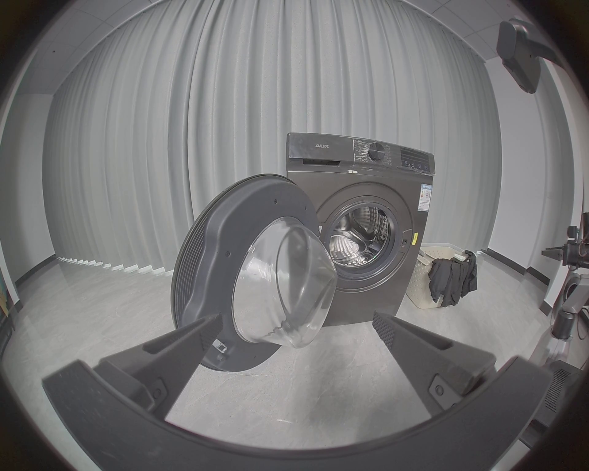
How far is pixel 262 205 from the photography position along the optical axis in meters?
0.260

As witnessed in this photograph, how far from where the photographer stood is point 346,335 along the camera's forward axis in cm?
69.2

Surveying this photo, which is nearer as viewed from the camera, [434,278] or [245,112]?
[434,278]

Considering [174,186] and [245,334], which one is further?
[174,186]

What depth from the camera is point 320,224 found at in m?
0.565

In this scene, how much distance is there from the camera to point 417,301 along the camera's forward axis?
2.627 ft

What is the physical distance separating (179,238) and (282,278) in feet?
3.844

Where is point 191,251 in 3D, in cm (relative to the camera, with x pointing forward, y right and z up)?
(19.4, -13.9, -2.2)

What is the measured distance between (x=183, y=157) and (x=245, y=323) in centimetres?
108.3

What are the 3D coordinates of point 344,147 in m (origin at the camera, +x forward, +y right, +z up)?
(0.467, 0.163, 0.284)

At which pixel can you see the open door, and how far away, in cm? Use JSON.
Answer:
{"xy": [244, 270], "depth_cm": 24.4}

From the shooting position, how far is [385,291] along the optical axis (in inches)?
26.50

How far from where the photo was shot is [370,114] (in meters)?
0.846

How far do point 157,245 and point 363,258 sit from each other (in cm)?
152.6

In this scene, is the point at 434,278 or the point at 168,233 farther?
the point at 168,233

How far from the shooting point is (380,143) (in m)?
0.470

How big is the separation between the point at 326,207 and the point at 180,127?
1.074 m

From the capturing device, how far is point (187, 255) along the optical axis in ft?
0.629
